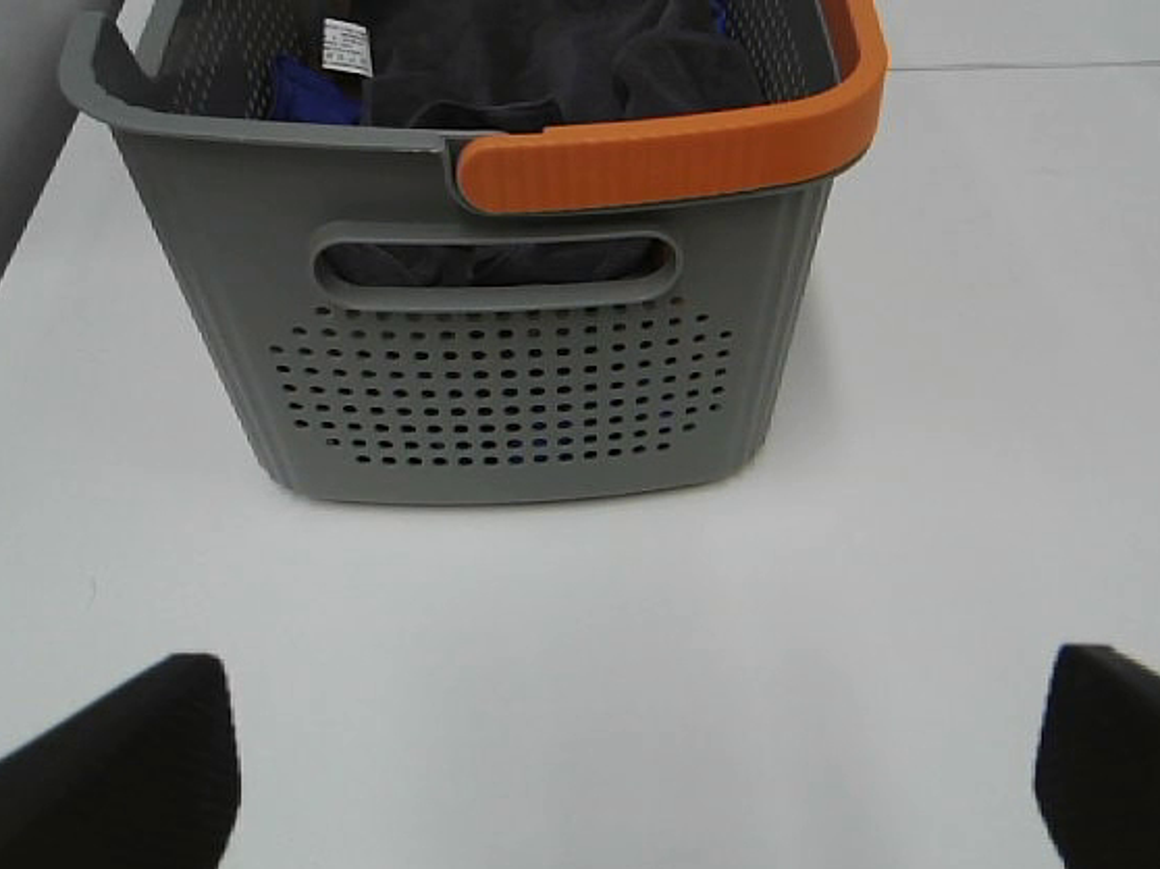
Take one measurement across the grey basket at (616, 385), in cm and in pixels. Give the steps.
True span ≈ 24.4 cm
Edge pixels: (140, 190), (771, 406)
Span in the image = √((771 - 140)² + (406 - 190)²) = 667 px
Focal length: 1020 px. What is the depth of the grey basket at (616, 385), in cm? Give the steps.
Depth = focal length × true span / span in the image = 1020 × 24.4 / 667 = 37.3 cm
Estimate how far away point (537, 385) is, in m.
0.384
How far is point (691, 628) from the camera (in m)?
0.410
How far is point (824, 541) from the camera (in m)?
0.441
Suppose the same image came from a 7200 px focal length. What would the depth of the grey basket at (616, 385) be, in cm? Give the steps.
Depth = focal length × true span / span in the image = 7200 × 24.4 / 667 = 263.4 cm
